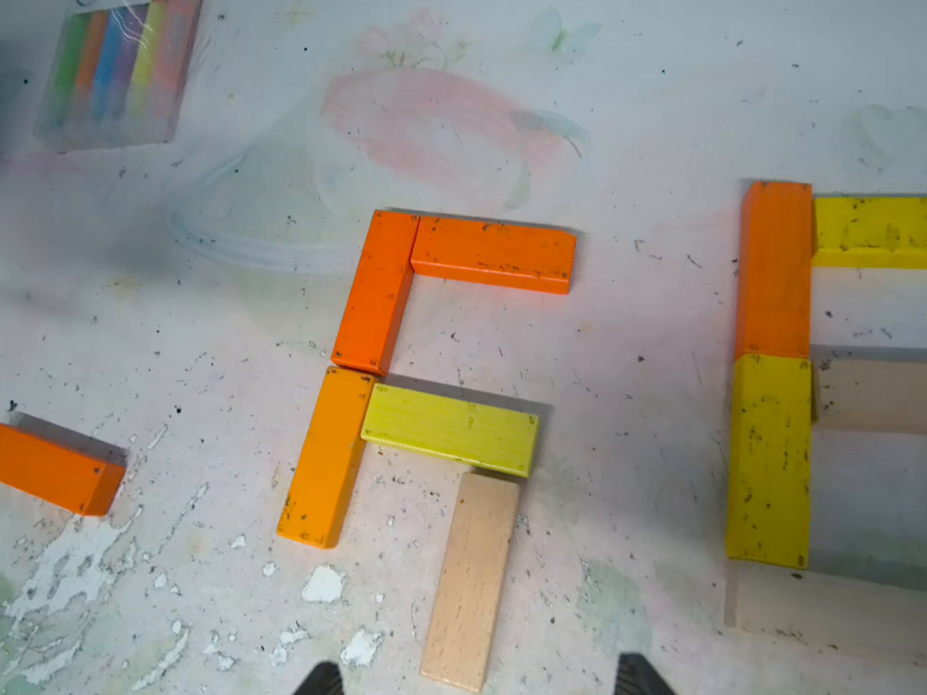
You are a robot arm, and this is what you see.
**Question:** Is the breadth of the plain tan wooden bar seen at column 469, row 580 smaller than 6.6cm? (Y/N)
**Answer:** Y.

